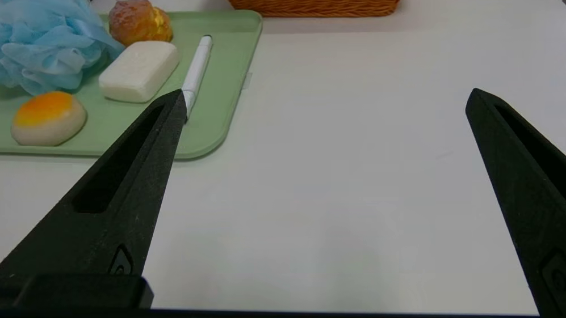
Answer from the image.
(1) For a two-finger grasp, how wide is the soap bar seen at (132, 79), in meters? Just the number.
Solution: 0.090
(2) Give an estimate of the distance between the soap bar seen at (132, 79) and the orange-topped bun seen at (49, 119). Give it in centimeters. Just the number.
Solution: 8.5
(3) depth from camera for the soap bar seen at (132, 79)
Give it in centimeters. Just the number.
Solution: 38.6
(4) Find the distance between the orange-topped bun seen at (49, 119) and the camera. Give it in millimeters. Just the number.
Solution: 347
